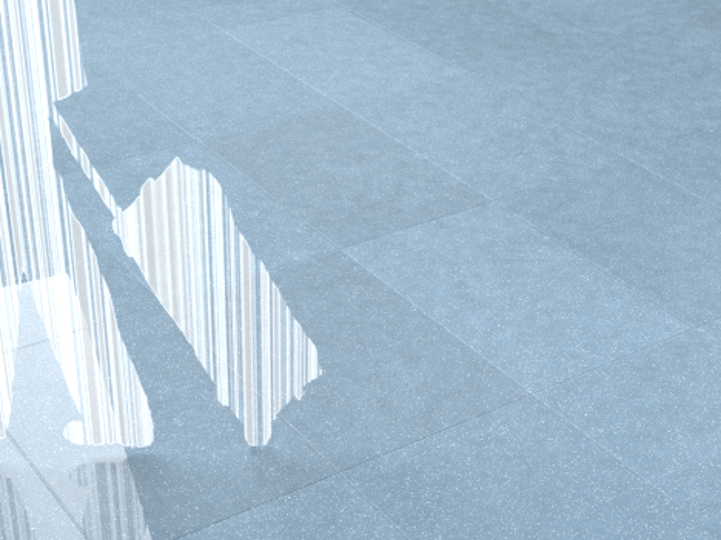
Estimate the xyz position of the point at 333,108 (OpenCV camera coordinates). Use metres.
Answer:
(-0.08, -0.49, 4.17)

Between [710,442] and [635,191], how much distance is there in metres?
1.12

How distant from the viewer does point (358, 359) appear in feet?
9.84

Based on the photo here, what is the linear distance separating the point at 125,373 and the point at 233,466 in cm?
28

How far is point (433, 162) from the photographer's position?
3864 millimetres

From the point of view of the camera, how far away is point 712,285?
3.32 meters

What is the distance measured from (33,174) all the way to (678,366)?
4.81ft

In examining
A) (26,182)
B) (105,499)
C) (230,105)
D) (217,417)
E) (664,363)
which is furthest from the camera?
(230,105)

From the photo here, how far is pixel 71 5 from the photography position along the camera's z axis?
2228 mm

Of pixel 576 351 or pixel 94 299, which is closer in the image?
pixel 94 299

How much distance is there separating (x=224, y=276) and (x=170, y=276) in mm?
98

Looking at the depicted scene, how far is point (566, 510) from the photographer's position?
101 inches

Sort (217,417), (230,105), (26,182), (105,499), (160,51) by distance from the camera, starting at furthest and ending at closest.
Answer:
(160,51) → (230,105) → (217,417) → (105,499) → (26,182)

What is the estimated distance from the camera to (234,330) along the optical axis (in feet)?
8.45

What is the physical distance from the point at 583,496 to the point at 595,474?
7 cm

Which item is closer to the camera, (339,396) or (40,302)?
(40,302)

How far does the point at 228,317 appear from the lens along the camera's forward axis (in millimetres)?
2561

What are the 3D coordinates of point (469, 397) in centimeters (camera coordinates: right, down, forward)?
(23, 27, 288)

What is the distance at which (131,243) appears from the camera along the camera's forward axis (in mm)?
2459

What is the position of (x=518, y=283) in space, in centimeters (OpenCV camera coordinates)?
(38, 3, 330)

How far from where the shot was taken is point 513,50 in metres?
4.62

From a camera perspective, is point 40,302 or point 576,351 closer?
point 40,302

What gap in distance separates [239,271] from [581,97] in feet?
6.79
